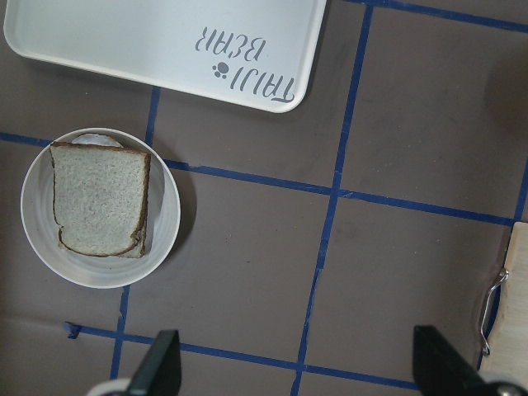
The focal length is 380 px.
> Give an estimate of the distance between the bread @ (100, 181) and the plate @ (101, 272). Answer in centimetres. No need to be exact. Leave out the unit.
13
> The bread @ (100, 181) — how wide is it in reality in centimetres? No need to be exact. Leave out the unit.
11
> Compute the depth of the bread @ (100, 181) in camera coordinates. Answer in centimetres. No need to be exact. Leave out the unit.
45
